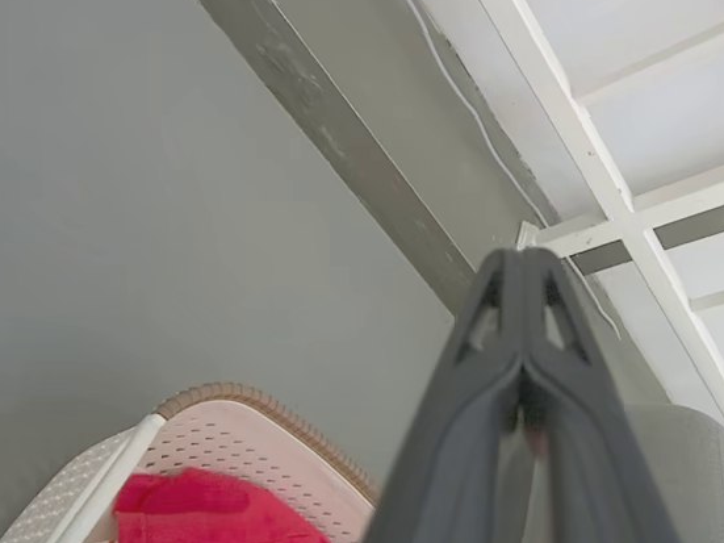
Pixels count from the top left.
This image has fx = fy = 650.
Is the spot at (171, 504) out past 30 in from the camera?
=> no
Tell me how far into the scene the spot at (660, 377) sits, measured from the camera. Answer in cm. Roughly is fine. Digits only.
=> 128
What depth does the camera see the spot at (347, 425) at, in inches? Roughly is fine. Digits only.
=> 27
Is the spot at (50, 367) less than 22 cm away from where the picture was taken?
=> no
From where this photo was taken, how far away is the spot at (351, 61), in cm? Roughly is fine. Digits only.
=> 75
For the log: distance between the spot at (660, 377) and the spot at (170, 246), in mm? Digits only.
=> 1070
